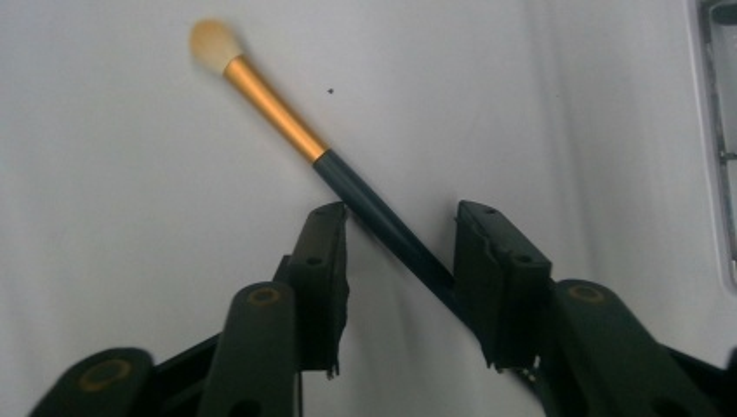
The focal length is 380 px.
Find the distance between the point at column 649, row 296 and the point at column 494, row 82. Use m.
0.078 m.
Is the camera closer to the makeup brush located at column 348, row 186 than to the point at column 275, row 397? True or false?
False.
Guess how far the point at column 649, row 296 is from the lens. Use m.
0.112 m.
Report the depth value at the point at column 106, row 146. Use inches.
4.3 in.
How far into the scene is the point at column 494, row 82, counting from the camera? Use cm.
10.8 cm.
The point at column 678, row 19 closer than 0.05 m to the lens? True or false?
False.
